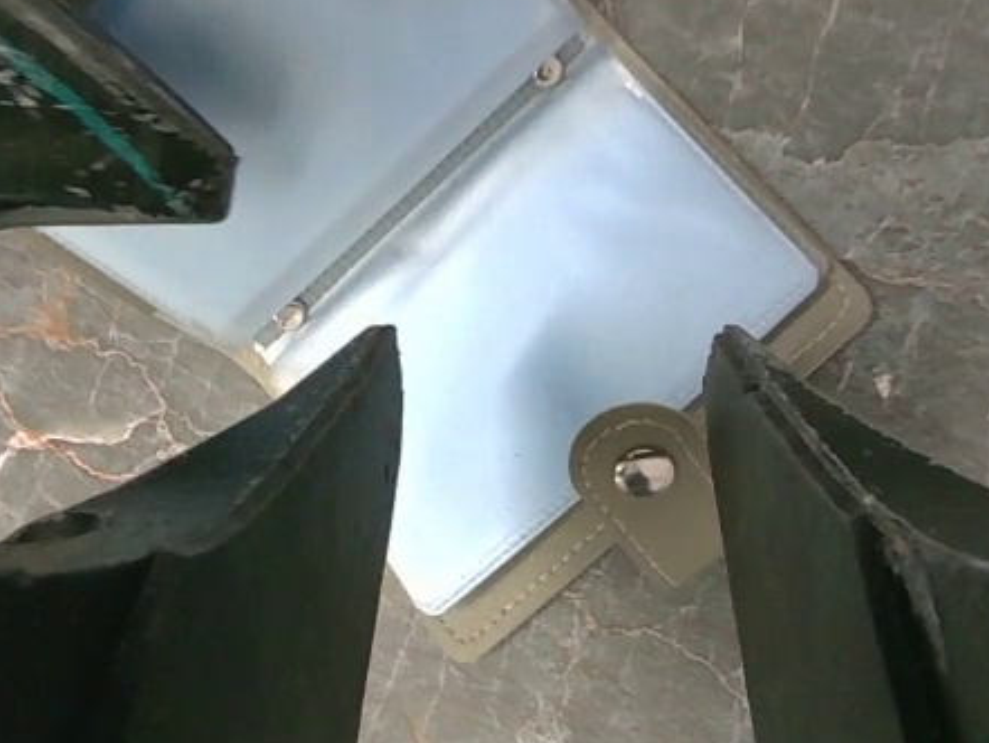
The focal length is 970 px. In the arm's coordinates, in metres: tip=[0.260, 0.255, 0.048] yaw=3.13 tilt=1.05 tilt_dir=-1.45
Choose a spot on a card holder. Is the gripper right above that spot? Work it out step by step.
Card holder: pixel (493, 200)
Going straight down, the gripper lands at: (602, 351)
Offset right in the picture ≈ -0.021 m
Offset up in the picture ≈ 0.031 m
Picture right, in the arm's axes = (cos(yaw), sin(yaw)) = (cos(3.13), sin(3.13)) = (-1.000, 0.012)
Picture up, in the arm's axes = (-sin(yaw), cos(yaw)) = (-0.012, -1.000)
Move = offset right × picture right + offset up × picture up = -0.021 × (-1.000, 0.012) + 0.031 × (-0.012, -1.000) = (0.021, -0.031) m
Goal = tip + move = (0.260, 0.255) + (0.021, -0.031) = (0.281, 0.224) m
Distance to move = √(0.021² + (-0.031)²) = 0.037 m
Lined up (within 0.02 m)? 0.037 ≥ 0.02, so no
